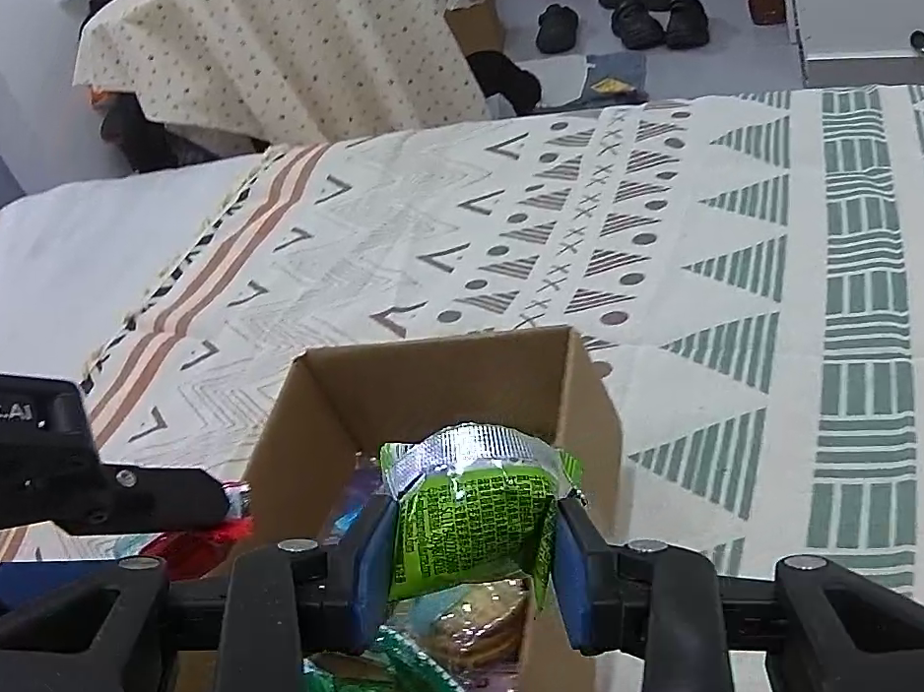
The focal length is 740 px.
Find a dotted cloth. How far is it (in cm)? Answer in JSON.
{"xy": [309, 36], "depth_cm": 91.2}
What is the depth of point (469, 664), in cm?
28.2
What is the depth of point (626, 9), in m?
1.85
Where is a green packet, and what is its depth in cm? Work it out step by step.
Position in the image: (480, 494)
Endpoints: (474, 581), (482, 425)
Apparent span = √((482 - 474)² + (581 - 425)²) = 156 px
Physical span ≈ 2.8 cm
Depth = focal length × physical span / apparent span = 740 × 2.8 / 156 = 13.3 cm
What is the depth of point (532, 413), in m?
0.36
